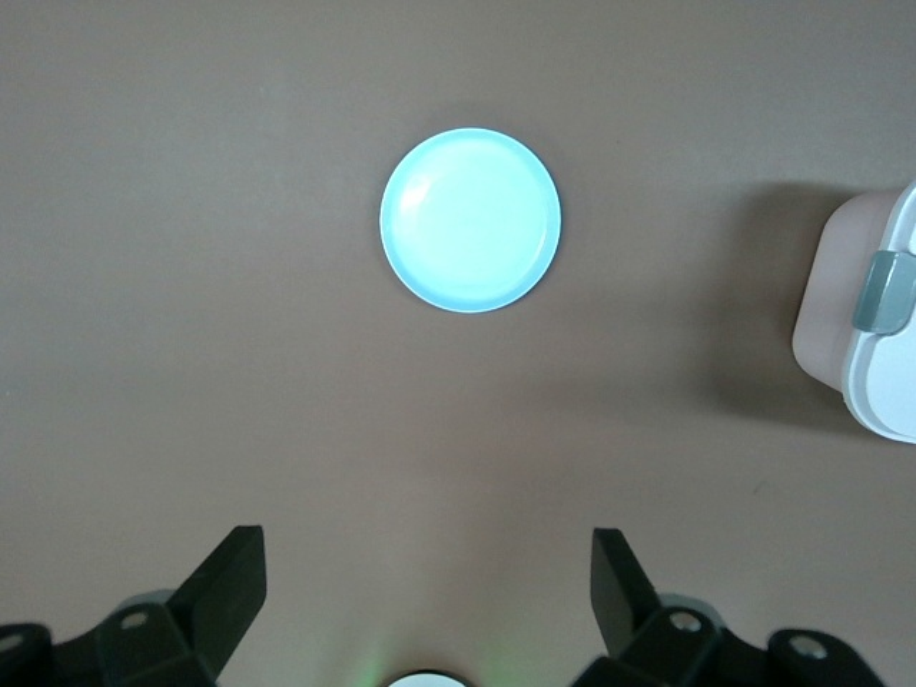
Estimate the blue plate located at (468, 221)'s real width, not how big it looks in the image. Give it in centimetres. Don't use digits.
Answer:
Nineteen centimetres.
